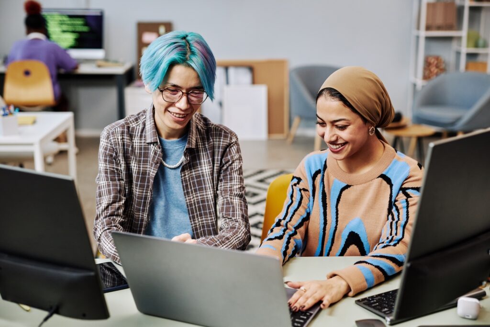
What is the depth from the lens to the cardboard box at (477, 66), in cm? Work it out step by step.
Edges: (465, 66), (487, 67)
Real size across the line of sight: about 20.9 cm
Size in the image = sqrt((487 - 465)^2 + (67 - 66)^2) = 22 px
Focal length: about 570 px
Depth = focal length * real size / size in the image = 570 * 20.9 / 22 = 541.5 cm
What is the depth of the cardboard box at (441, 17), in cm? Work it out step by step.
Edges: (426, 15), (457, 15)
Real size across the line of sight: about 29.5 cm
Size in the image = 457 - 426 = 31 px
Depth = focal length * real size / size in the image = 570 * 29.5 / 31 = 542.4 cm
